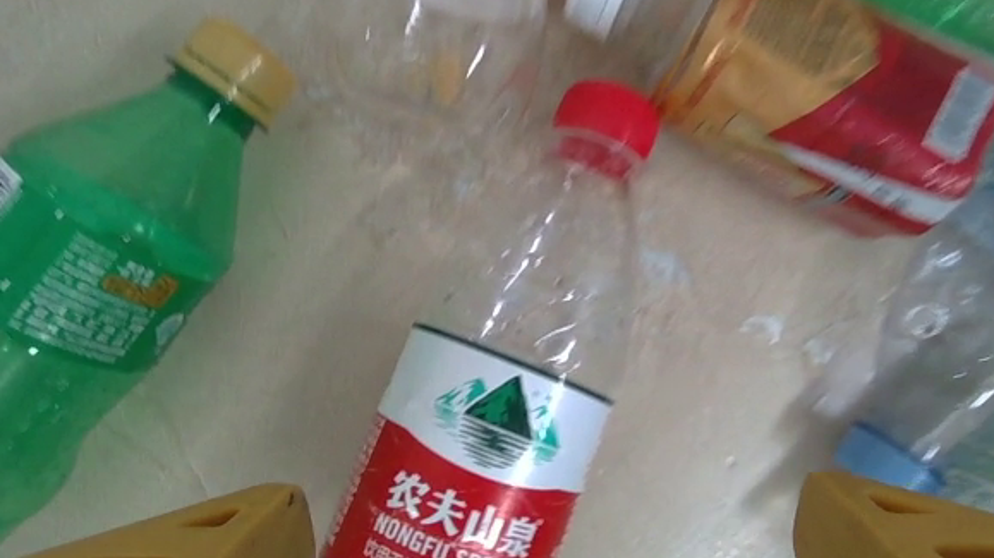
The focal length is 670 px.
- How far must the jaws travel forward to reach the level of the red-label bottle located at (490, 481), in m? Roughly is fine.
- 0.05m
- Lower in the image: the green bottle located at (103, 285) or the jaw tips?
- The jaw tips
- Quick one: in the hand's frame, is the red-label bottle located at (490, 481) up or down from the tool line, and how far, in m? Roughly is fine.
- Down by 0.05m
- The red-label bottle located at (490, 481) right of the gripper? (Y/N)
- N
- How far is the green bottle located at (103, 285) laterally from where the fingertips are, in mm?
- Left by 109mm
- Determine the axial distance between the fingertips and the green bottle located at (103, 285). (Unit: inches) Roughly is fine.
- 3in
